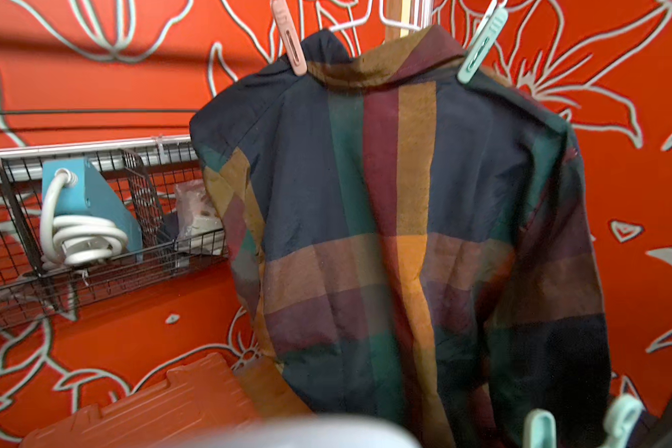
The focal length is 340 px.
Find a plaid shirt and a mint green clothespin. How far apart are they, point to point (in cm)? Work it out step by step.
Plaid shirt: pixel (396, 186), depth ≈ 31.4 cm
Mint green clothespin: pixel (496, 15), depth ≈ 28.9 cm
Difference in the image plane ≈ 15.6 cm
Depth difference = 31.4 - 28.9 = 2.5 cm
Straight-line distance = √(difference in the image plane² + depth difference²) = √(15.6² + 2.5²) = 15.8 cm
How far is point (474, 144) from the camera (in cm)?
32.7
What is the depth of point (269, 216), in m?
0.33
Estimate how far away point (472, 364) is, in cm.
41.7
